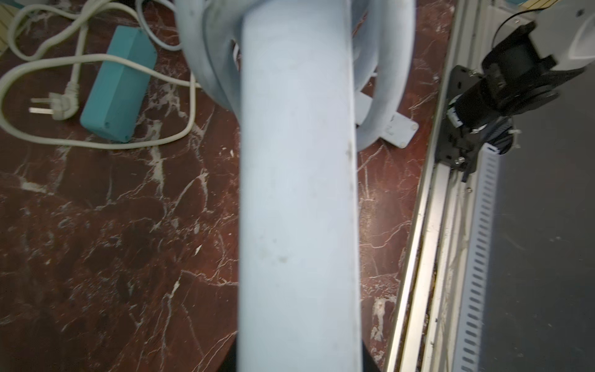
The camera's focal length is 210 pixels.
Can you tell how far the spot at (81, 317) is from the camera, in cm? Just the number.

26.5

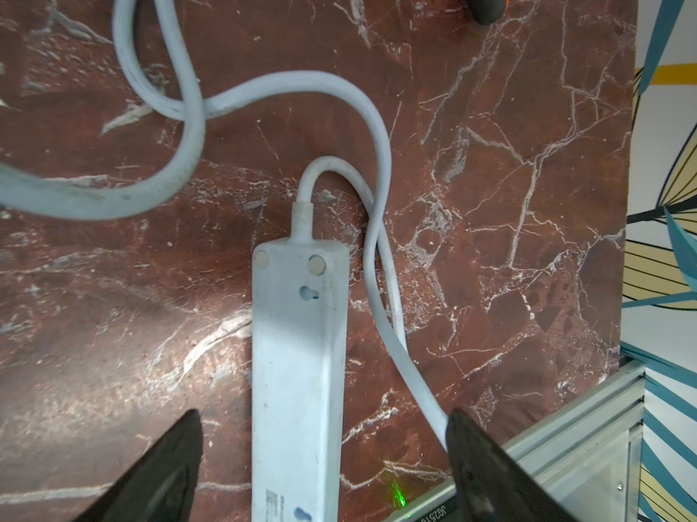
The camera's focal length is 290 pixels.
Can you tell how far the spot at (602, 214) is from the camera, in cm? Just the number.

29.9

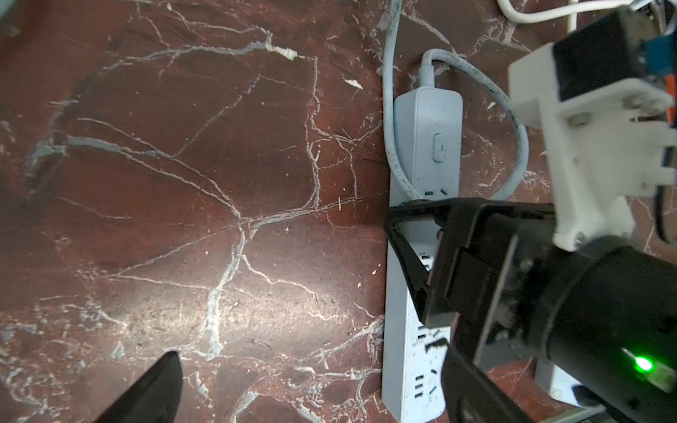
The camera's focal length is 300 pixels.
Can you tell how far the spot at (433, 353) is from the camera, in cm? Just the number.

23.0

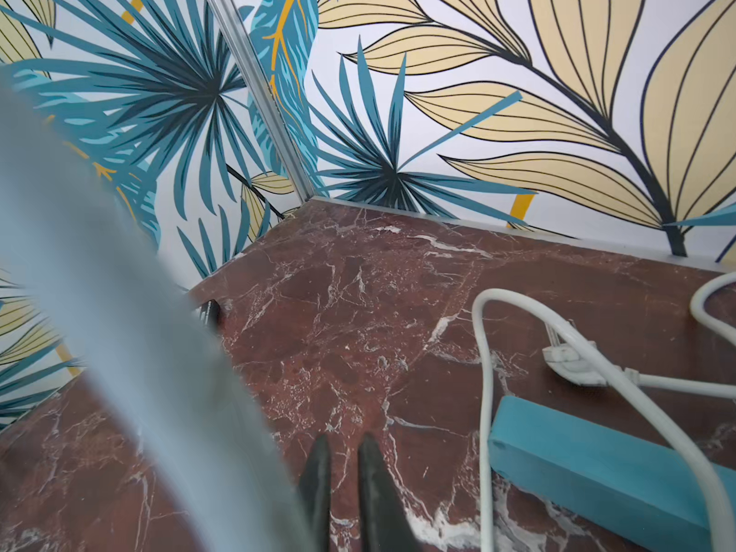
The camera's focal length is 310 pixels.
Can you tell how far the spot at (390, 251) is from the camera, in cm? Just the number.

46.3

